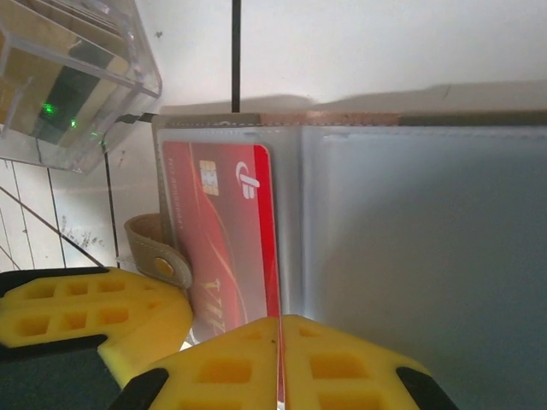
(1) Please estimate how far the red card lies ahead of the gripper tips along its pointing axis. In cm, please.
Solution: 3.0 cm.
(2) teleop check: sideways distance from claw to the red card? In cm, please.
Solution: 2.0 cm to the left.
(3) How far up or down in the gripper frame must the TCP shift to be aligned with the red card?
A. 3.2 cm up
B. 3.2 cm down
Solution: A
